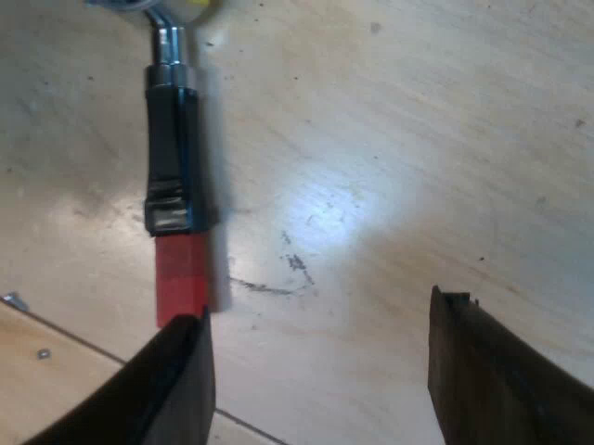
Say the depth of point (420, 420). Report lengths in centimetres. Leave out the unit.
28.6
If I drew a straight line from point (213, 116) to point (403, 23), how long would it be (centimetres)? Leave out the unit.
10.7
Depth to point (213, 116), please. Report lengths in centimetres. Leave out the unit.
30.1
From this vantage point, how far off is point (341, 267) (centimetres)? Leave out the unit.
29.1
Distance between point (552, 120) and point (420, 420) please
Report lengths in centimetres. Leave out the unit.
15.9
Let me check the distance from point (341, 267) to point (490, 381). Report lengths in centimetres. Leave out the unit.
19.8
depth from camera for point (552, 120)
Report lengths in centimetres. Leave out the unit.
26.8
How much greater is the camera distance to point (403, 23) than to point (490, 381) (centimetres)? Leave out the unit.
18.7
